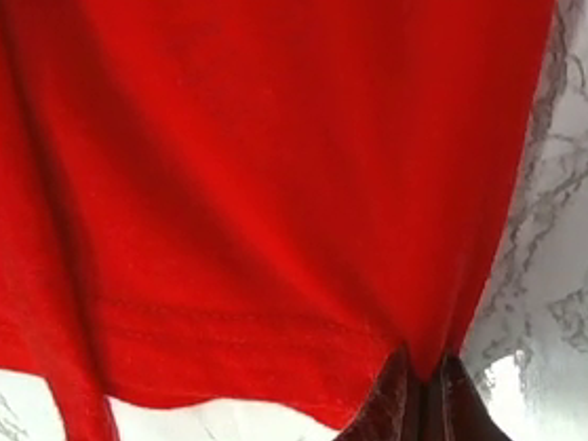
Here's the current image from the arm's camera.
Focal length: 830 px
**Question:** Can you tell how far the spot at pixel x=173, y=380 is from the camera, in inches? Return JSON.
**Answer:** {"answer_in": 7}

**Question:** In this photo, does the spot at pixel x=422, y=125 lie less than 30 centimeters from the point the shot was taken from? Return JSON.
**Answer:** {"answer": true}

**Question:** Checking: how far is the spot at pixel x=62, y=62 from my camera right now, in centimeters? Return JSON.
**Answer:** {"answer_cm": 14}

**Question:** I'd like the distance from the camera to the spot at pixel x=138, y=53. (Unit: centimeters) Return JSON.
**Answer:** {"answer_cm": 13}

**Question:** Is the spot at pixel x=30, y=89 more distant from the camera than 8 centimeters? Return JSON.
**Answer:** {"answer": true}

